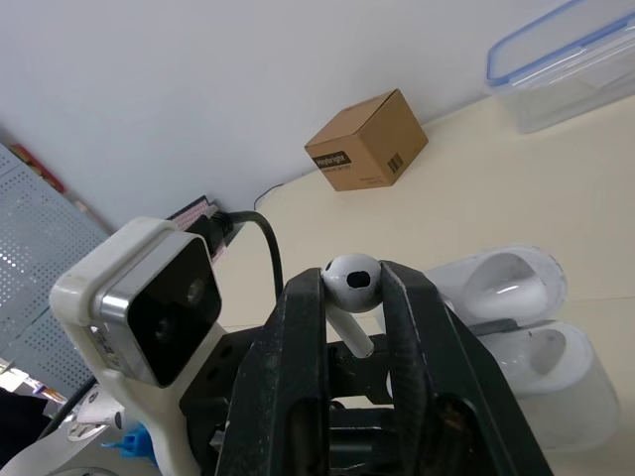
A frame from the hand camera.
What's the range from the camera to the spot at (188, 301)? Report lengths in mm. A rough figure will do.
131mm

Compare the depth of the earbud at (352, 281) and the spot at (67, 206); which is closer to the camera?
The earbud at (352, 281)

Camera-to-spot at (149, 446) range? Report lengths in mm. A rough figure will do.
143mm

